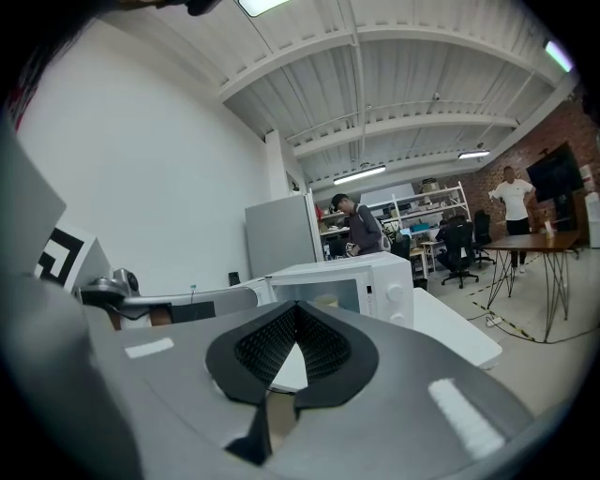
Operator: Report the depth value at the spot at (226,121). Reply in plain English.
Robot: Looks like 3.7 ft.
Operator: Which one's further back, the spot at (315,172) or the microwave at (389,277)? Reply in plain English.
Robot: That's the spot at (315,172).
